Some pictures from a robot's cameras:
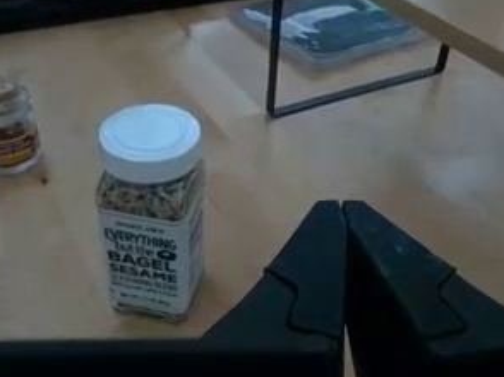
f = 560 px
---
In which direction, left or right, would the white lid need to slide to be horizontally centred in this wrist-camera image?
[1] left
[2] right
[2]
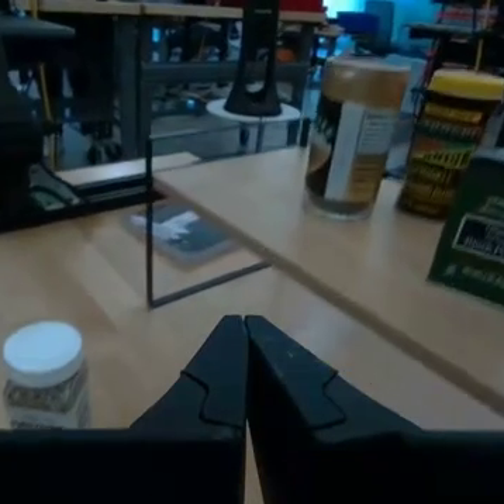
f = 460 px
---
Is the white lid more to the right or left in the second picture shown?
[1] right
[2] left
[2]
